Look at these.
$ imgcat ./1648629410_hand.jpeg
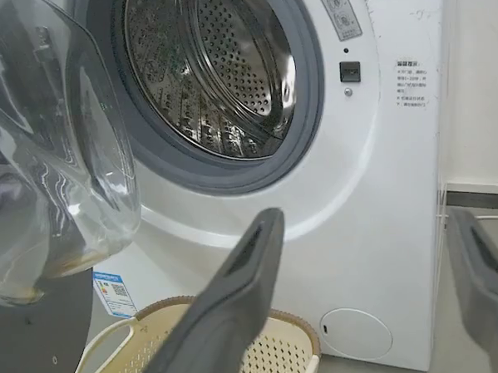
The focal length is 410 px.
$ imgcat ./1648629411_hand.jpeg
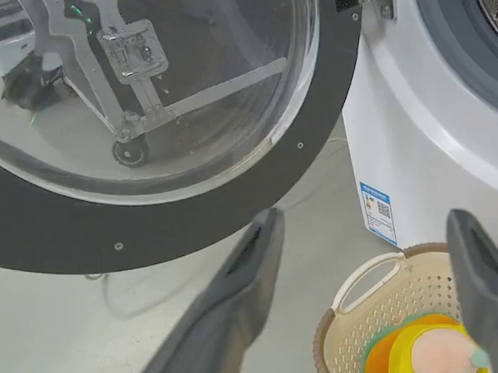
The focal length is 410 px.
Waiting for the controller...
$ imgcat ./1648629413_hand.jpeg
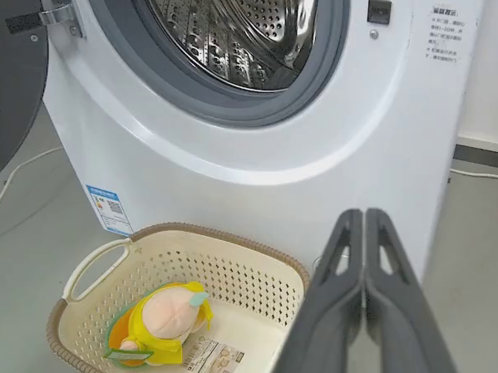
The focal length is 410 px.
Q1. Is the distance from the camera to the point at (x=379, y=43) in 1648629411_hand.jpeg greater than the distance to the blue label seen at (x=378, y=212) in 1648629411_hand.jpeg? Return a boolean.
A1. False

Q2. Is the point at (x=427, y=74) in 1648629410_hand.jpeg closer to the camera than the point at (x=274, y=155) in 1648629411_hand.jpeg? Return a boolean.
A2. True

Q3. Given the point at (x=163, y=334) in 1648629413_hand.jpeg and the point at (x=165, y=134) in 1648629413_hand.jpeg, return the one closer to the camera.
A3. point at (x=163, y=334) in 1648629413_hand.jpeg

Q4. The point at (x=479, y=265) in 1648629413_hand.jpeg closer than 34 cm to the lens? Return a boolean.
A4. False

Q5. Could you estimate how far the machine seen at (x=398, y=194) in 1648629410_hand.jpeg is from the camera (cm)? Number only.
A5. 46.5

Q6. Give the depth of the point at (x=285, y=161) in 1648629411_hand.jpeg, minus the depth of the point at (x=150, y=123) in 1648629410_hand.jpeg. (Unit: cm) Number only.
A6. -17.6

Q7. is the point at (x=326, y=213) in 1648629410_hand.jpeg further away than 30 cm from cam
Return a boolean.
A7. True

